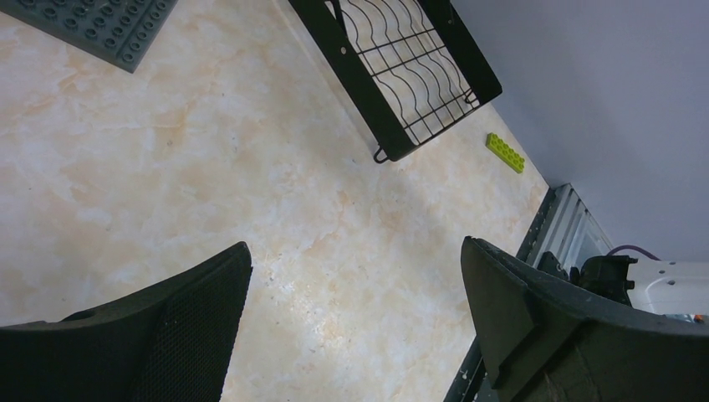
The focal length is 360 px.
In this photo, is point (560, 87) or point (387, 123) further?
point (560, 87)

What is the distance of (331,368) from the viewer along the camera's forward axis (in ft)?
1.275

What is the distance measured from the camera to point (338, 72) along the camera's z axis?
479 mm

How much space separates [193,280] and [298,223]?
321 mm

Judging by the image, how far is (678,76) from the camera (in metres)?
0.584

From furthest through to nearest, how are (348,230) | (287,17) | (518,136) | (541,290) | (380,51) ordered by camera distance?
(518,136), (380,51), (287,17), (348,230), (541,290)

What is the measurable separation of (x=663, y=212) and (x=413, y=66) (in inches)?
23.19

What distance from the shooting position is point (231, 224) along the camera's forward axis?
14.79 inches

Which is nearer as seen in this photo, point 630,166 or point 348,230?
point 348,230

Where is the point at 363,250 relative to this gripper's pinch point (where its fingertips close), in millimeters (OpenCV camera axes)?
(3, 43, 306)

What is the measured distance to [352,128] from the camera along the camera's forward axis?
1.656 feet

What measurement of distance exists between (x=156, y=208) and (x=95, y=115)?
0.339 ft

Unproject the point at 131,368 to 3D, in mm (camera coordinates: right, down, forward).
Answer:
(-45, 32, 70)

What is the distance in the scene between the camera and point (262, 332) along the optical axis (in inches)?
14.19

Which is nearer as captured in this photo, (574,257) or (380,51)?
(380,51)

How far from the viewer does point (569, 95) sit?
0.692m

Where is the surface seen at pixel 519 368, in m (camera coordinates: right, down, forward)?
(0.043, 0.045, 0.097)

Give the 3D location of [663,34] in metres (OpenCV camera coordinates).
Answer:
(0.479, -0.263, 0.565)

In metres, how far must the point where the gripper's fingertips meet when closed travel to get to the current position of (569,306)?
0.084

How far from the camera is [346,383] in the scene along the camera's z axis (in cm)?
39.3

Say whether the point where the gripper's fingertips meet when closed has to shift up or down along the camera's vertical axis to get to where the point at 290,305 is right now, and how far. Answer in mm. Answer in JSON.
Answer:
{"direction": "down", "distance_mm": 92}

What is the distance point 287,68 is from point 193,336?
43.7 cm

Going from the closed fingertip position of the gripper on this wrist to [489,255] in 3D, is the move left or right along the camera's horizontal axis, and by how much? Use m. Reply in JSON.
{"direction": "right", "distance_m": 0.043}

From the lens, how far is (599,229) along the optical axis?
81.0 centimetres

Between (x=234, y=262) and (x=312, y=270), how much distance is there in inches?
11.36

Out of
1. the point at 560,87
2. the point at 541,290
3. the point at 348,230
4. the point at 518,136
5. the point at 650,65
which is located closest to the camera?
the point at 541,290

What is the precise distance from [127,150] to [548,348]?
38.2 centimetres
